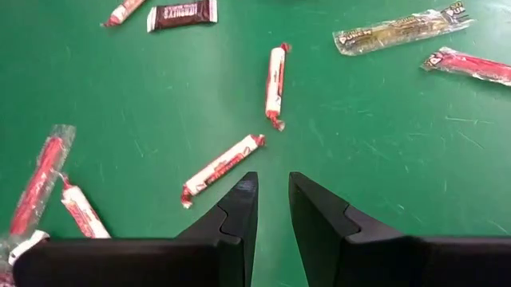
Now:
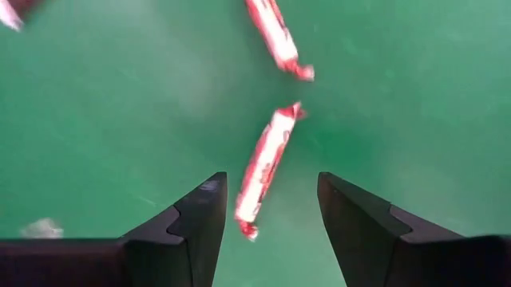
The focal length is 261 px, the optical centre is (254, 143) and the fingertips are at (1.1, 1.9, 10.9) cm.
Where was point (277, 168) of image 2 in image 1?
[231, 168]
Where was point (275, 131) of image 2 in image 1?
[242, 143]
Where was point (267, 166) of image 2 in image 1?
[224, 161]
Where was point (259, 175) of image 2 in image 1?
[215, 165]
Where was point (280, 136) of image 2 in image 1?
[242, 148]
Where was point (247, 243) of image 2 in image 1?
[179, 209]
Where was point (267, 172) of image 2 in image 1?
[222, 165]
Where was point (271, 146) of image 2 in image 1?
[233, 151]
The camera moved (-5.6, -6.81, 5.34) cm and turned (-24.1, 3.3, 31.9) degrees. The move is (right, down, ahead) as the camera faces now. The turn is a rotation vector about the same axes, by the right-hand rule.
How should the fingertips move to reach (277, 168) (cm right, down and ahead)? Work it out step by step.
Match in image 1: (231, 168)
Lens distortion: small
With the camera's turn undone = (231, 168) rotated by (24.1, -3.3, -31.9) degrees = (202, 74)
Disparity in y = 74 − 168 = -94 px
Pixels from centre = 74 − 143 = -69 px
Depth = (focal length × move down − pixels from centre × move ahead) / disparity = (261 × (-6.81) − (-69) × 5.34) / (-94) = (-1777.41 − (-368.46)) / (-94) = -1408.95 / (-94) = 15.0 cm
Right of the camera = (x − centre x) × depth / focal length = (277 − 254) × 15.0 / 261 = 1.3 cm
Down from the camera = (y − centre y) × depth / focal length = (168 − 143) × 15.0 / 261 = 1.4 cm
From the fingertips = (right, down, depth) − fingertips = (1.3, 1.4, 15.0) − (1.1, 1.9, 10.9) = (0.2, -0.5, 4.1) cm
Would the fingertips close on that exact spot? no
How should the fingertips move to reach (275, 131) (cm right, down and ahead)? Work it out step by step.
Match in image 1: (242, 143)
Lens distortion: small
With the camera's turn undone = (242, 143) rotated by (24.1, -3.3, -31.9) degrees = (196, 44)
Disparity in y = 44 − 131 = -87 px
Pixels from centre = 44 − 143 = -99 px
Depth = (focal length × move down − pixels from centre × move ahead) / disparity = (261 × (-6.81) − (-99) × 5.34) / (-87) = (-1777.41 − (-528.66)) / (-87) = -1248.75 / (-87) = 14.4 cm
Right of the camera = (x − centre x) × depth / focal length = (275 − 254) × 14.4 / 261 = 1.2 cm
Down from the camera = (y − centre y) × depth / focal length = (131 − 143) × 14.4 / 261 = -0.7 cm
From the fingertips = (right, down, depth) − fingertips = (1.2, -0.7, 14.4) − (1.1, 1.9, 10.9) = (0.1, -2.6, 3.5) cm
Would the fingertips close on that exact spot? no
